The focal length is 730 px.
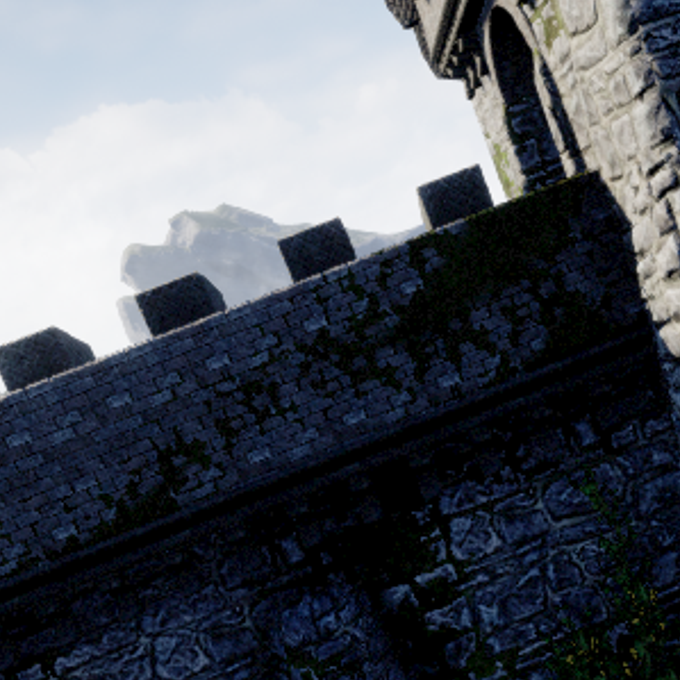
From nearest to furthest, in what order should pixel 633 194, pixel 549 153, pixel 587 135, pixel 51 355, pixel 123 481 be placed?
pixel 633 194 → pixel 587 135 → pixel 123 481 → pixel 549 153 → pixel 51 355

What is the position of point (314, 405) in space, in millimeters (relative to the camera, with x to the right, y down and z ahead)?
(-302, 992, 10841)

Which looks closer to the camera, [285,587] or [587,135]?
[587,135]

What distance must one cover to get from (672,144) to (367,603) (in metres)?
7.98

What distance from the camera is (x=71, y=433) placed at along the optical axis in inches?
436

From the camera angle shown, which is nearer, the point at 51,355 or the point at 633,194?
the point at 633,194

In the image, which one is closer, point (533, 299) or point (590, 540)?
point (533, 299)

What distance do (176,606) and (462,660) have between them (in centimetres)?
466

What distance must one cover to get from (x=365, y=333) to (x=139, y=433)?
3552 millimetres

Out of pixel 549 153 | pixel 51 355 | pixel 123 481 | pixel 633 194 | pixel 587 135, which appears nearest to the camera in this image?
pixel 633 194

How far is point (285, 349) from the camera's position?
35.4 feet

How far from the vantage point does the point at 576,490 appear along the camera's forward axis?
1123 cm

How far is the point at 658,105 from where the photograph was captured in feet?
25.8

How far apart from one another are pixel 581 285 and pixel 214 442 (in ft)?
19.3

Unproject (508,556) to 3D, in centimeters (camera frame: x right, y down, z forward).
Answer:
(276, 352, 1140)

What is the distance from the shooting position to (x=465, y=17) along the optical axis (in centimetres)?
1335

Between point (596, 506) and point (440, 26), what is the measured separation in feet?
32.8

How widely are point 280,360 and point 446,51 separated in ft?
28.5

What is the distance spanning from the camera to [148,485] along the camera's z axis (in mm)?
11072

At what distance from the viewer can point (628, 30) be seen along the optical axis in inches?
310

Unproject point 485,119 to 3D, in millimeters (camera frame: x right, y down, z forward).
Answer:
(3360, -4950, 16300)

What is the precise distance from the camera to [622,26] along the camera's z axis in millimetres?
7937

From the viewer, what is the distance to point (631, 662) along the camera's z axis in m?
11.4
